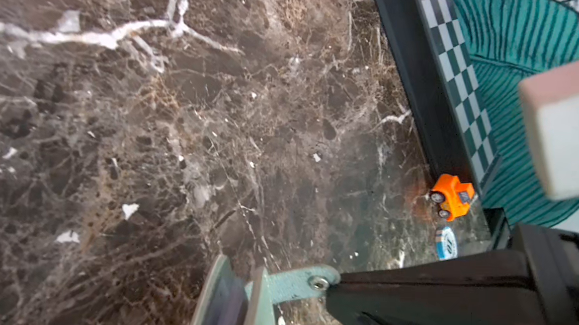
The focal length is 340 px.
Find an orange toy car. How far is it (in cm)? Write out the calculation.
Pixel: (453, 194)
Opposite edges: (431, 188), (469, 207)
Apparent size = √((469 − 431)² + (207 − 188)²) = 42 px
Actual size ≈ 4.6 cm
Distance = focal length × actual size / apparent size = 340 × 4.6 / 42 = 37.2 cm
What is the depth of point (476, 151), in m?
0.380
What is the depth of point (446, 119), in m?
0.354
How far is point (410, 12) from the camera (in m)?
0.341
